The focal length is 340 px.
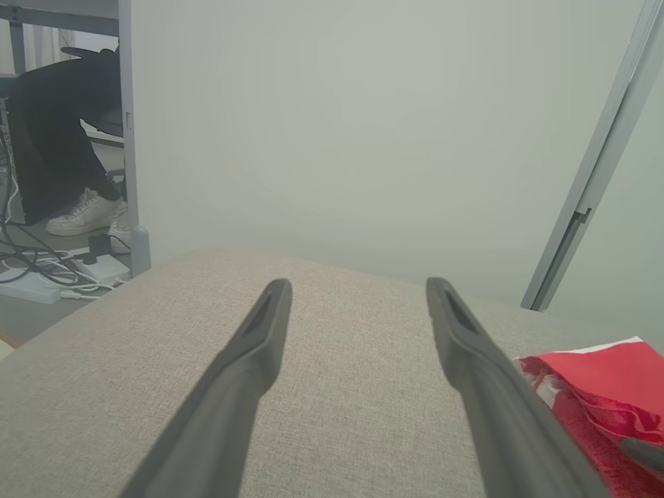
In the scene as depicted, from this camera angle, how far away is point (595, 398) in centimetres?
22.6

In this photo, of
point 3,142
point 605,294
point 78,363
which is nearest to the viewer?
point 78,363

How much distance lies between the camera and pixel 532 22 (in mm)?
585

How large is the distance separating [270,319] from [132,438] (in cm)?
21.4

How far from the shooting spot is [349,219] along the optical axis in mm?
770

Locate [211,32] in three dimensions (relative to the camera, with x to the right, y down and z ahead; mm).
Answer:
(-231, -421, 686)

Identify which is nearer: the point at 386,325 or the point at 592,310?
the point at 386,325

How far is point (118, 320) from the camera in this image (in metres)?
0.342

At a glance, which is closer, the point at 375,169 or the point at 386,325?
the point at 386,325

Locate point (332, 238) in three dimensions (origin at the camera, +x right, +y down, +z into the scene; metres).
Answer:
(0.002, -0.024, 0.792)

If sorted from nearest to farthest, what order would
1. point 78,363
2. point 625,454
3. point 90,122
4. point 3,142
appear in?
1. point 625,454
2. point 78,363
3. point 3,142
4. point 90,122

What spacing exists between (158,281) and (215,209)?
42.3 centimetres

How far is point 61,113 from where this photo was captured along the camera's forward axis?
1087mm

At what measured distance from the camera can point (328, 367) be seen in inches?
11.78

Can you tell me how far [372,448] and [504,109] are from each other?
663 mm

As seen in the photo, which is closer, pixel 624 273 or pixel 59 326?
pixel 59 326

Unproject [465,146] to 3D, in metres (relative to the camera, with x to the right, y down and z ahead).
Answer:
(0.273, -0.210, 0.678)

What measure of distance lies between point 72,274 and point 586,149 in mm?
1406

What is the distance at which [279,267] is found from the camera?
1.598ft

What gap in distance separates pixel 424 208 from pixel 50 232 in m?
1.427

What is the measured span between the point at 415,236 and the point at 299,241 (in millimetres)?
268

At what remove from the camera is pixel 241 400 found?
0.223ft

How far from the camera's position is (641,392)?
0.252m
